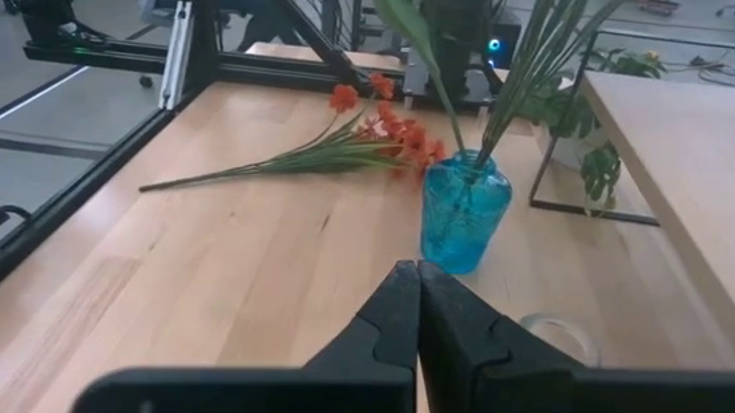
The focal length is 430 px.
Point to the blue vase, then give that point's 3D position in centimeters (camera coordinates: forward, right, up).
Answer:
(460,214), at (32.6, 7.0, -0.6)

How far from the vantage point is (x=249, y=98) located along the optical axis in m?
0.601

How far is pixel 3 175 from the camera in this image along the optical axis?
1.699 meters

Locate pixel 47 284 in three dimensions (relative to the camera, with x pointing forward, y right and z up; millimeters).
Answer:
(329, -245, -60)

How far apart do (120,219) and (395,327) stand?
1.291 feet

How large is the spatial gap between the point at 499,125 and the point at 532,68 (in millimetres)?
44

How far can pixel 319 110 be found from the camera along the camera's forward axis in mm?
585

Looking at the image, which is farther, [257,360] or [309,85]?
[309,85]

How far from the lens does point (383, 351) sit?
63mm

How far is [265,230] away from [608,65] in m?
0.390

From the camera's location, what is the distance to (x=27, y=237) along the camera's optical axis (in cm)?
36.1

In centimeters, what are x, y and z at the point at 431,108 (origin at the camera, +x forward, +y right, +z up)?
(61.2, 9.0, 13.9)

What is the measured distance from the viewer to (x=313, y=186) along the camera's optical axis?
1.476 ft

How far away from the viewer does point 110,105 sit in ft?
7.235

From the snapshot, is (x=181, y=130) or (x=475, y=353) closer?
(x=475, y=353)

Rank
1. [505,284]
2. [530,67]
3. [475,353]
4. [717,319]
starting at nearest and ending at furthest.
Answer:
[475,353] → [717,319] → [530,67] → [505,284]

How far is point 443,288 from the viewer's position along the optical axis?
8.8 cm

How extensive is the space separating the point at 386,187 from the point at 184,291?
22.0 centimetres
